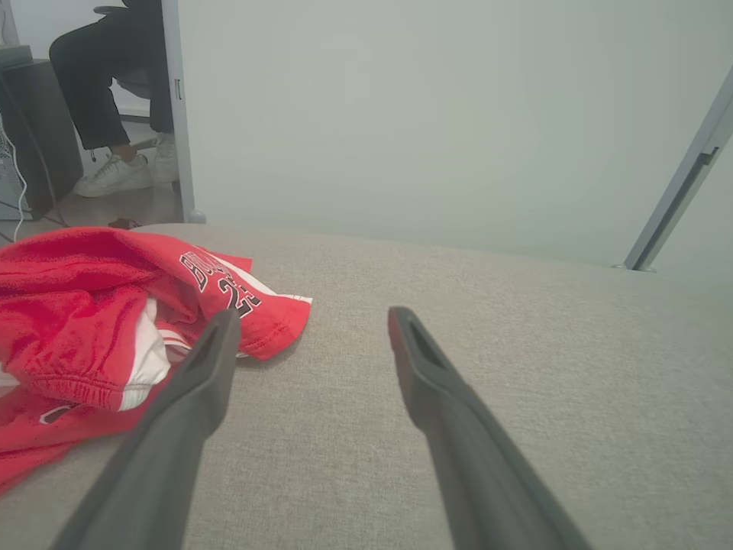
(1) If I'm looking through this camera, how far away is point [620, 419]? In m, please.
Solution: Close to 0.292 m.
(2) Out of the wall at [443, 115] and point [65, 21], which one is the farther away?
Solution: Farther: point [65, 21]
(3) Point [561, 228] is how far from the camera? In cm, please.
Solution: Close to 84.9 cm.
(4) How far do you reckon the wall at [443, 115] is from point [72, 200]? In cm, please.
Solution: Looks like 144.4 cm.
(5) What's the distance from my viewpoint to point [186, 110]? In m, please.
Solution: Close to 0.714 m.
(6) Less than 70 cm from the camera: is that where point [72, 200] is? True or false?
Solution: false
